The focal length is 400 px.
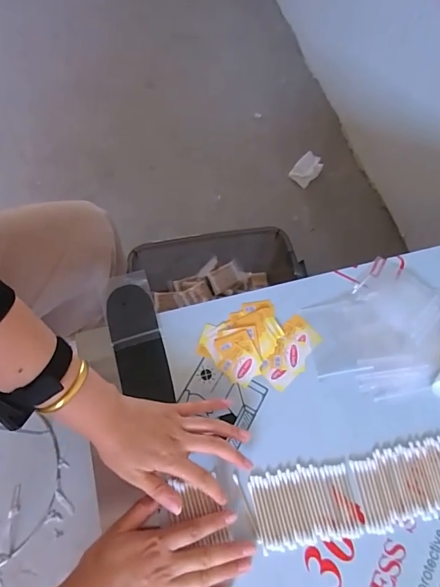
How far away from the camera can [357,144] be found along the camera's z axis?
1.236 metres

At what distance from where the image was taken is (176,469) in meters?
0.416

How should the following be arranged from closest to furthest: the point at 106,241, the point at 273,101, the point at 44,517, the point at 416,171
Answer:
1. the point at 106,241
2. the point at 44,517
3. the point at 416,171
4. the point at 273,101

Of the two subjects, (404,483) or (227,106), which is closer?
(404,483)

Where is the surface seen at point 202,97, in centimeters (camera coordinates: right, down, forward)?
(-6.3, -67.3, 136.9)

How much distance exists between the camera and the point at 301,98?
131.7 cm

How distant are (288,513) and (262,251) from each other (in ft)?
1.996

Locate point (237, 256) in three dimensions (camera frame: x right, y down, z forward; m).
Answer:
(0.037, -0.091, 0.964)

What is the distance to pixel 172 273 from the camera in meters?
0.993

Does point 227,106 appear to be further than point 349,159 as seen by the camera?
Yes

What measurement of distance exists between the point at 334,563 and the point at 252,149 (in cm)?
112.0

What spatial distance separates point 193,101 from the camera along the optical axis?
1.373 meters

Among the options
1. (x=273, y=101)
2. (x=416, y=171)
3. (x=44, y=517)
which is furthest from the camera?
(x=273, y=101)

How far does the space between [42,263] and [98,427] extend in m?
0.239

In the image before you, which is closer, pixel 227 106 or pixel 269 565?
pixel 269 565

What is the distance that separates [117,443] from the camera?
40.5 centimetres

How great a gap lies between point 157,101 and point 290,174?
561mm

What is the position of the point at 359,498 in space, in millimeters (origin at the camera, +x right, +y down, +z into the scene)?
(153, 224, 453)

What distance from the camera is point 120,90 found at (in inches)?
59.16

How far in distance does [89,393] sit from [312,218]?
0.940 meters

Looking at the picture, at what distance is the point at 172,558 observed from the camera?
402mm

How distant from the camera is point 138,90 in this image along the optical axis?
4.594 ft

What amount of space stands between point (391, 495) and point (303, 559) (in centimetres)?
11.9
